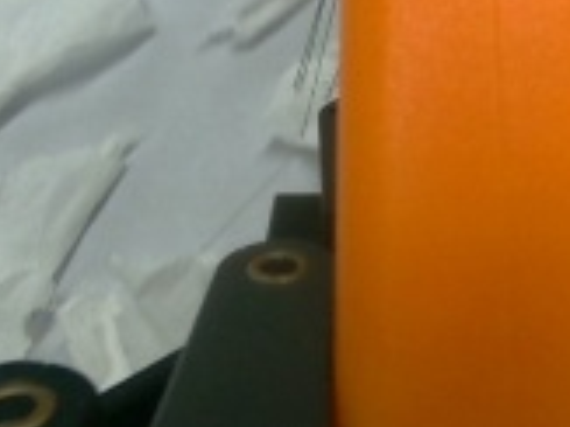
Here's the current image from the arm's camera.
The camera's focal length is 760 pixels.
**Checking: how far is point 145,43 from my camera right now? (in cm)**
The depth is 20.2 centimeters.

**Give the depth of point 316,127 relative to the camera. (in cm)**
The camera is 18.7 centimeters from point 316,127.

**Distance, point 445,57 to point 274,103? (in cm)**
Just about 12.5 centimeters.

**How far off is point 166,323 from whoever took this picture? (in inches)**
Roughly 6.3 inches.

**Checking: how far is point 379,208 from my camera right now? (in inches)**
Looks like 2.6 inches.

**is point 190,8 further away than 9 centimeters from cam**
Yes.

